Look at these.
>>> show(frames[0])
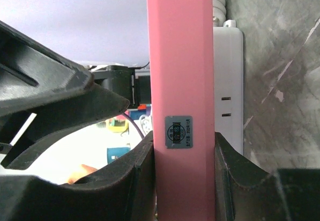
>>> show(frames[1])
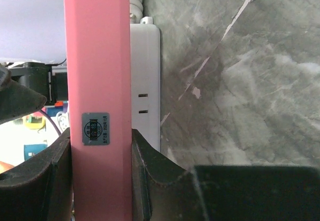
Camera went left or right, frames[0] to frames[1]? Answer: Right.
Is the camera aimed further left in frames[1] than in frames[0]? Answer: No.
